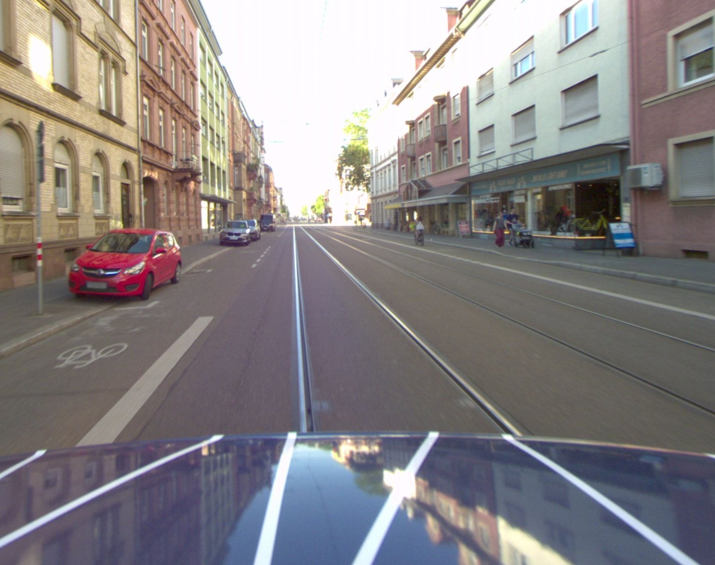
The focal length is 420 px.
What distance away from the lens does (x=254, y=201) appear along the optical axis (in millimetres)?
58814

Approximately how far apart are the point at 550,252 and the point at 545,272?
5.61 m

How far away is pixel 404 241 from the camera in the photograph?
29.0 m

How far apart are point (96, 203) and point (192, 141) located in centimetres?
1371

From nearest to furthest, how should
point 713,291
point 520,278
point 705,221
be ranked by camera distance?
point 713,291 < point 520,278 < point 705,221

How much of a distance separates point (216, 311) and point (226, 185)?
34.4 m

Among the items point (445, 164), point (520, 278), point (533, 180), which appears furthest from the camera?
point (445, 164)

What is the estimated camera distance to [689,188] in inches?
536

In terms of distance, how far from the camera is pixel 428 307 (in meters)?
8.21

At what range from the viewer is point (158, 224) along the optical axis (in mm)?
19398

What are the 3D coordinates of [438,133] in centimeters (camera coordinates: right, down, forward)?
(583, -1128, 3152)

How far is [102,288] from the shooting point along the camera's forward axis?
299 inches

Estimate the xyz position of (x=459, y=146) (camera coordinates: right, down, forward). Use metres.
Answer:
(6.80, -9.46, 29.34)

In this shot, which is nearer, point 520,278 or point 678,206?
point 520,278

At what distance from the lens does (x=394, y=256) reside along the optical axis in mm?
18439

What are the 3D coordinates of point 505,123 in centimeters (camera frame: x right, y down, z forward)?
(761, -847, 2270)

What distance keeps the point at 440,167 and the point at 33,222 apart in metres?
28.8

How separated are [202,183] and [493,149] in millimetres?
18965

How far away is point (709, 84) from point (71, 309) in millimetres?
16977

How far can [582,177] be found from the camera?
57.3 ft

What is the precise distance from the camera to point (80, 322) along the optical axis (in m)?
6.91

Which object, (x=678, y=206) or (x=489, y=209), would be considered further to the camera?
(x=489, y=209)
